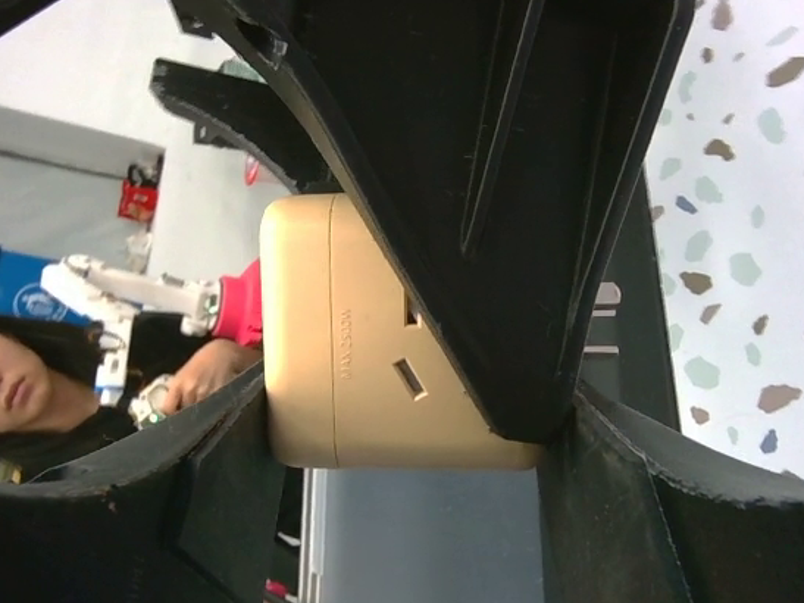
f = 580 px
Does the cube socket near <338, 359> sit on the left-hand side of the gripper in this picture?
Yes
